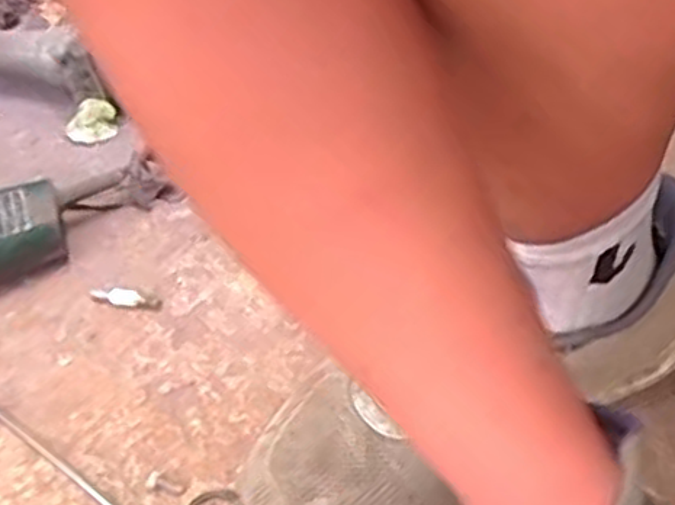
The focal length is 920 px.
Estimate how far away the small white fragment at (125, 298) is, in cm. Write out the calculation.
Edge pixels: (89, 295), (161, 302)
Physical span ≈ 5.0 cm
Apparent span = √((161 − 89)² + (302 − 295)²) = 72 px
Distance from the camera = focal length × physical span / apparent span = 920 × 5.0 / 72 = 63.9 cm
